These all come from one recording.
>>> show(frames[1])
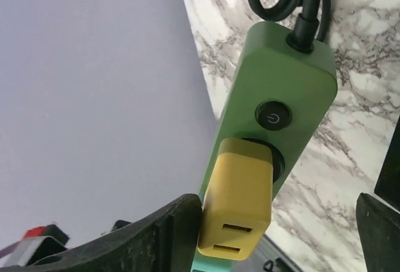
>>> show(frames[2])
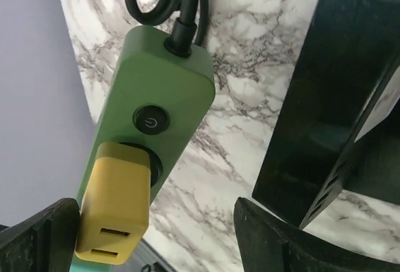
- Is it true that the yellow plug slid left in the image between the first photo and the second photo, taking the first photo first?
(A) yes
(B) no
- (A) yes
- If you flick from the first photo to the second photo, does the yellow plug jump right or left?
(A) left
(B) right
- (A) left
